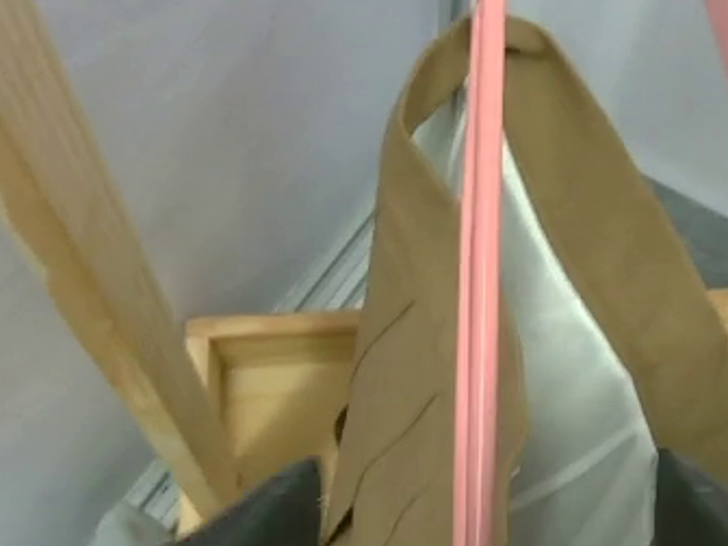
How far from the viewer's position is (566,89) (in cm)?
31.2

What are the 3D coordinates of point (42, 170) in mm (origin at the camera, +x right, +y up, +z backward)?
(-78, 25, -228)

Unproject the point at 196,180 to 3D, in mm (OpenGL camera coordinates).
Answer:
(-94, 51, -515)

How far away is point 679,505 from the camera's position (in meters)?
0.12

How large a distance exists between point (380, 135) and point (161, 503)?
1.094ft

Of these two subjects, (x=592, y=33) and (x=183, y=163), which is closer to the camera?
(x=183, y=163)

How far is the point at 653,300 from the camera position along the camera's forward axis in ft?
0.99

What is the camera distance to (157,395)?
33.7 cm

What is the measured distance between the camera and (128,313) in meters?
0.30

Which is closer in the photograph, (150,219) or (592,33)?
(150,219)

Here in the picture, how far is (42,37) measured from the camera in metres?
0.23

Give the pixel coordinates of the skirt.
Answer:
(607, 393)

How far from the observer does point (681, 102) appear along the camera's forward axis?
2.156 feet

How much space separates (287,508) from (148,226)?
39.0 centimetres

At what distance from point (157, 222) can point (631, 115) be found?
40.1 cm

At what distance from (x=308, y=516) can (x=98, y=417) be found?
43.6 cm

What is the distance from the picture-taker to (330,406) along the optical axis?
0.60 m

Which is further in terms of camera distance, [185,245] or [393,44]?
[393,44]

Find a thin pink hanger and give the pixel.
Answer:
(479, 176)
